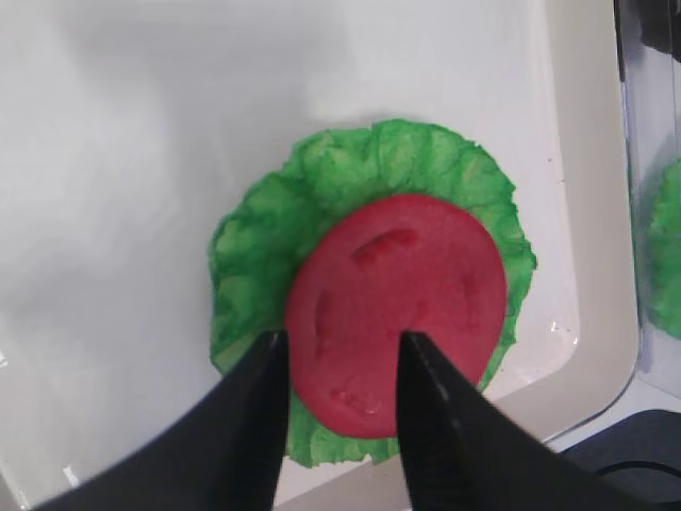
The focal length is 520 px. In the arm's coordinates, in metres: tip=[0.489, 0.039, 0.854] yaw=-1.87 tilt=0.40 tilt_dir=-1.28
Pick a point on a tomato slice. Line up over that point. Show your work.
Tomato slice: pixel (409, 286)
Where the gripper would land: (300, 305)
Offset right in the image ≈ 0.034 m
Offset up in the image ≈ 0.004 m
Image right, in the arm's axes = (cos(yaw), sin(yaw)) = (cos(-1.87), sin(-1.87)) = (-0.295, -0.956)
Image up, in the arm's axes = (-sin(yaw), cos(yaw)) = (0.956, -0.295)
Move = offset right × image right + offset up × image up = 0.034 × (-0.295, -0.956) + 0.004 × (0.956, -0.295) = (-0.006, -0.034) m
New position = tip + move = (0.489, 0.039) + (-0.006, -0.034) = (0.483, 0.005) m
Distance to move = √((-0.006)² + (-0.034)²) = 0.035 m
Lined up before moving (within 0.02 m)? 0.035 ≥ 0.02, so no
